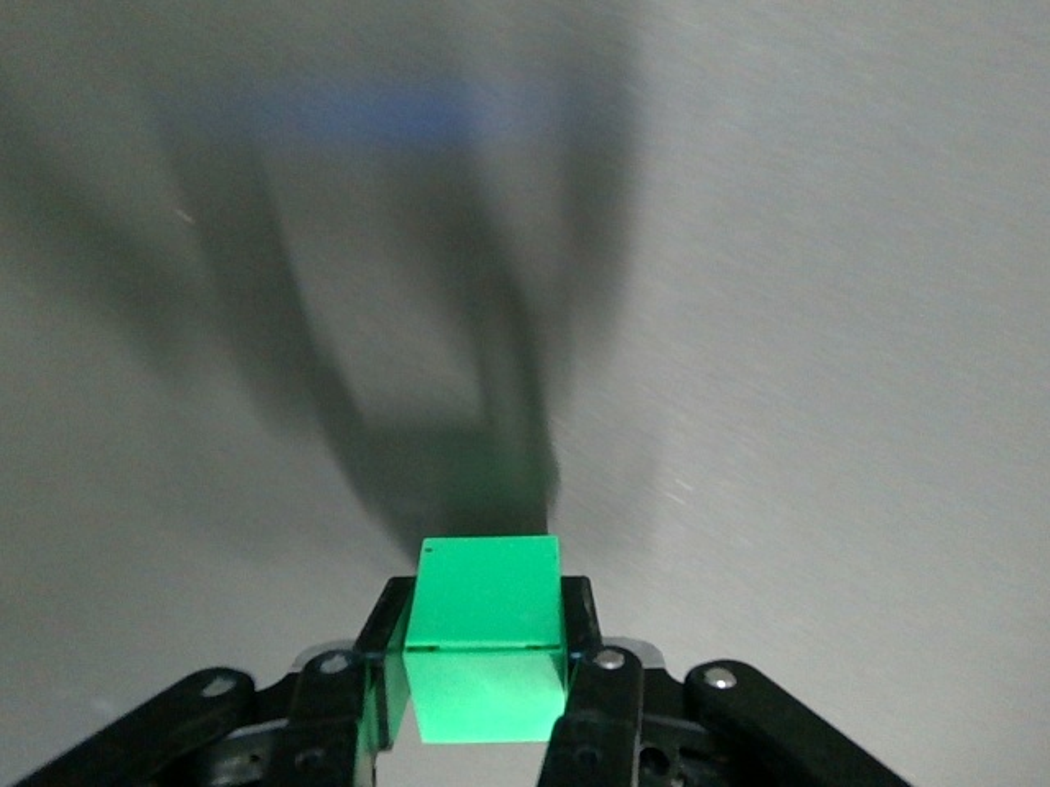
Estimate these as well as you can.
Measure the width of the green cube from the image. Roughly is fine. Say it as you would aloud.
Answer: Three centimetres
